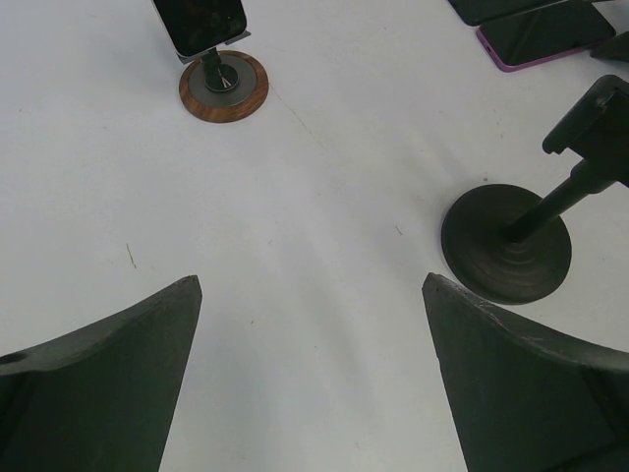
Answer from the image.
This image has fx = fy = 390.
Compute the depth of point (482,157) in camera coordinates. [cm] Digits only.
37.8

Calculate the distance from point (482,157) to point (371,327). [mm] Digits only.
204

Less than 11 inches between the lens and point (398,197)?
No

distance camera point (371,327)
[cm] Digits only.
31.5

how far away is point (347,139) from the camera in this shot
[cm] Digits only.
38.2

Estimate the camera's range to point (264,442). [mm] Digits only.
282

